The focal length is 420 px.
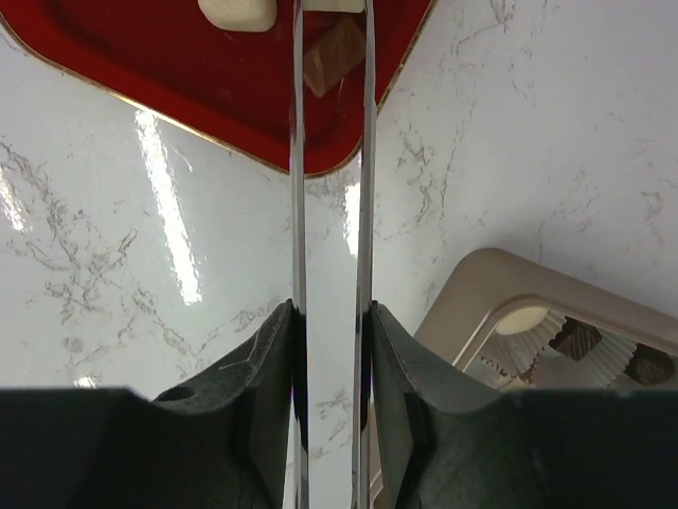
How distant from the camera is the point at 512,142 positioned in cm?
22.2

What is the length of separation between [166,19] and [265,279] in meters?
0.14

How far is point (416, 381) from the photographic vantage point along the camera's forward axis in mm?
81

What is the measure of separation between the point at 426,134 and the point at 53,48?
17.8 cm

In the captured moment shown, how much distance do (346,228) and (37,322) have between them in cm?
20.5

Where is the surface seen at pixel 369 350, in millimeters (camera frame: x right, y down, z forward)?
(10, 30, 130)

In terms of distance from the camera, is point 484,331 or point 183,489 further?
point 484,331

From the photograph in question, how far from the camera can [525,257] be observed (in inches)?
10.03

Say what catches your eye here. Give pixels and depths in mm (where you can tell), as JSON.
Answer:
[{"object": "red tray", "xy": [158, 73], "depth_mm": 198}, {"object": "cream chocolate", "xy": [238, 10]}, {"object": "tan box", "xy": [498, 286], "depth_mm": 216}, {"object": "brown chocolate", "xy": [334, 66], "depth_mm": 185}]

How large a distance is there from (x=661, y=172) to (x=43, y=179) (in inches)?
13.48

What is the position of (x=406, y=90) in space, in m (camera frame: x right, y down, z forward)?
(0.035, -0.083, 0.208)

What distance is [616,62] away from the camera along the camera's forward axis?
20.6 centimetres

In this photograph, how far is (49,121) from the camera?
8.13 inches

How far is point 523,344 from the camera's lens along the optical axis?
255 millimetres

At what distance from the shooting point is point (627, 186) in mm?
236

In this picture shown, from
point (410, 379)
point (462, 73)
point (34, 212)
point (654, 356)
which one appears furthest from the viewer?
point (654, 356)

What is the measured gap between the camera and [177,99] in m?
0.20

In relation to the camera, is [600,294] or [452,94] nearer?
[452,94]
